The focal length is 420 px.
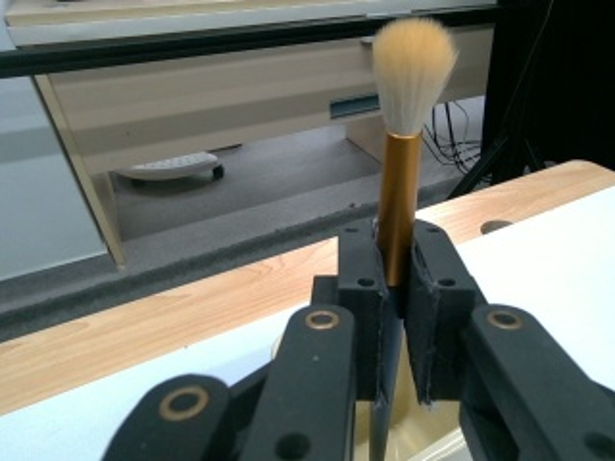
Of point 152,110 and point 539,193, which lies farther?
point 152,110

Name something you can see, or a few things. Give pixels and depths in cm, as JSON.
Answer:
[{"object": "brush", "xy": [400, 183], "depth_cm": 8.9}]

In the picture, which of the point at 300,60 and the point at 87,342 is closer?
the point at 87,342

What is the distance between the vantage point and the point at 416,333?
87 millimetres

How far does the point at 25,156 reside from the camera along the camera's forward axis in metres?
1.145

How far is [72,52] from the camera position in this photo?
0.809m

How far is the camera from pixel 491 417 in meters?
0.067

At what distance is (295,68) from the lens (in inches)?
51.99

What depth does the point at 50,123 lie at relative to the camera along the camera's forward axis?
3.704ft

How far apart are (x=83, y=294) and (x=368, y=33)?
109.5 cm

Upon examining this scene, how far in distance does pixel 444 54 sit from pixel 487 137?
1554mm

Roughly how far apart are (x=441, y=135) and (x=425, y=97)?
193.1 centimetres

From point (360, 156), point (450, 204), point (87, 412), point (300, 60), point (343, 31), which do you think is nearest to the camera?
point (87, 412)

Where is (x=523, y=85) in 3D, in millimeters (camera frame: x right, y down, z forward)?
(700, -471, 1285)

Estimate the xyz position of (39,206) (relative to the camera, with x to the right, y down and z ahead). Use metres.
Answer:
(-0.741, -0.067, 1.227)

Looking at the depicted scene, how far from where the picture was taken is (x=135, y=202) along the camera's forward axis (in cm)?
175.4

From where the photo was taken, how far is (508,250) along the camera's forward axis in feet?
1.289

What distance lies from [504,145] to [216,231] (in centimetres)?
106.9
